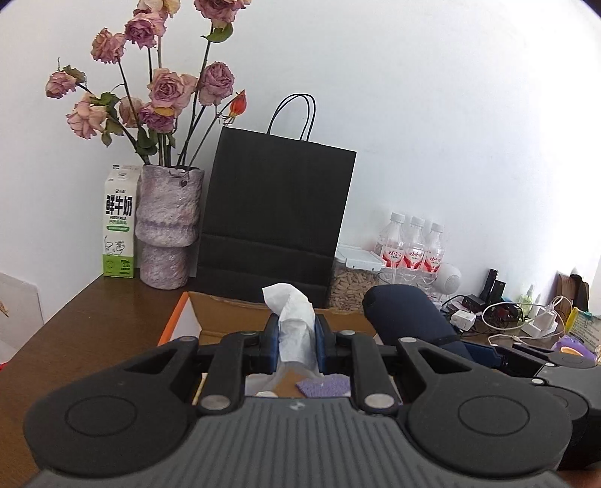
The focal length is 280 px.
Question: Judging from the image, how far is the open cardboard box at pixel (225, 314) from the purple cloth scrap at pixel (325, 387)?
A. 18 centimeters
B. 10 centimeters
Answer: A. 18 centimeters

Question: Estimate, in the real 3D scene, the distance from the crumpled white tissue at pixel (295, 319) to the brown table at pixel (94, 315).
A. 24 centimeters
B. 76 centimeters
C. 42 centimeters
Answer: C. 42 centimeters

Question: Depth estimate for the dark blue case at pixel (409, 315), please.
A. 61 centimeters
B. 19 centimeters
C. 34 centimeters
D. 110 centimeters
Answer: B. 19 centimeters

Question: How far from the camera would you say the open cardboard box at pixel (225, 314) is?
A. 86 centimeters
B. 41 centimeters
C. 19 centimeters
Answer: B. 41 centimeters

